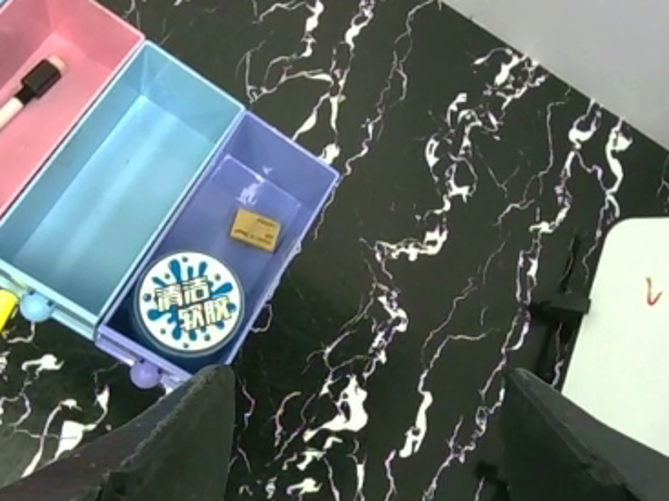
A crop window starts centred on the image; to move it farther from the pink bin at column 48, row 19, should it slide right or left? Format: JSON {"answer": "right"}
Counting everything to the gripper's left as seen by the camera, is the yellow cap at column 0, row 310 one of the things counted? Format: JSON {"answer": "yes"}
